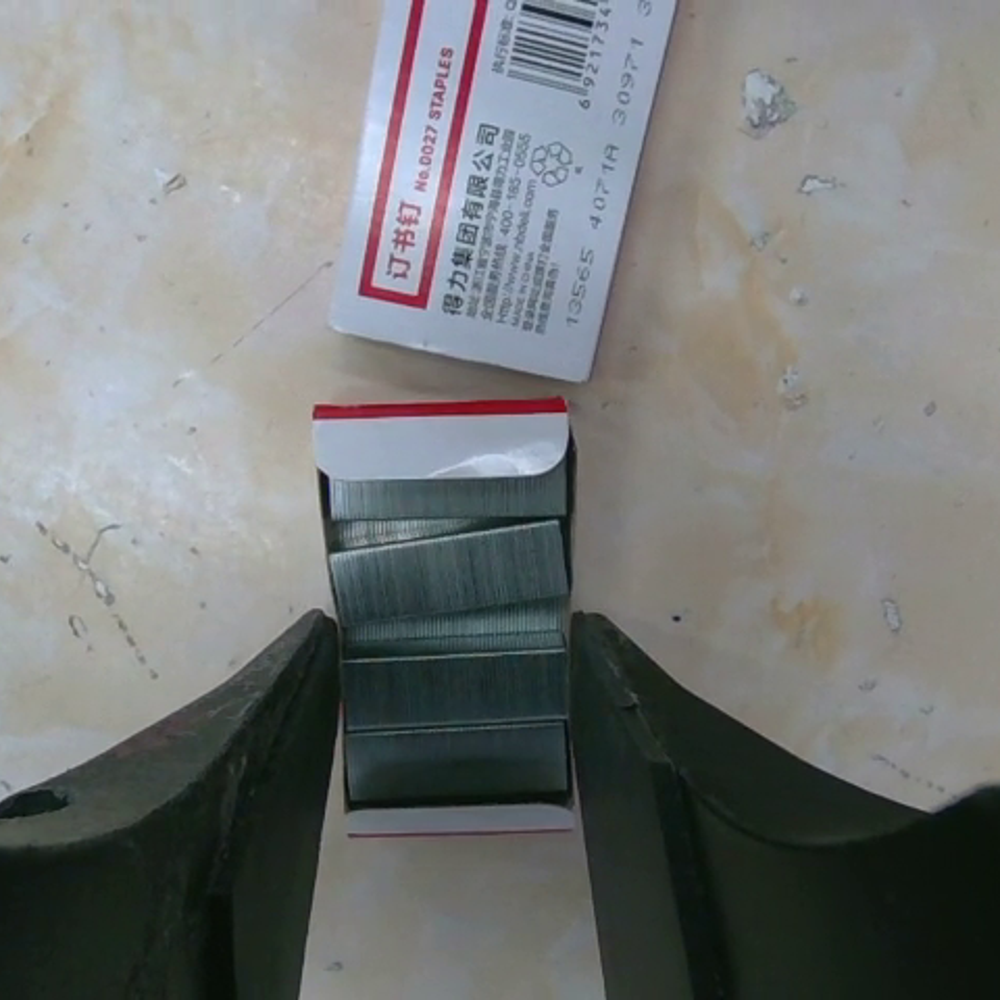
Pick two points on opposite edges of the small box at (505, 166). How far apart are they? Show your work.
Real size: about 3.8 cm
Edges: (362, 136), (629, 192)
Size in the image = sqrt((629 - 362)^2 + (192 - 136)^2) = 273 px
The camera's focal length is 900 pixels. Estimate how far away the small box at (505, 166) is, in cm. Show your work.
Depth = focal length * real size / size in the image = 900 * 3.8 / 273 = 12.5 cm
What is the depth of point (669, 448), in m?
0.14
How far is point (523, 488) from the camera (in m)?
0.13
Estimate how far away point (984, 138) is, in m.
0.14
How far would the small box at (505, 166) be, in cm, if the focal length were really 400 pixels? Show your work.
Depth = focal length * real size / size in the image = 400 * 3.8 / 273 = 5.6 cm
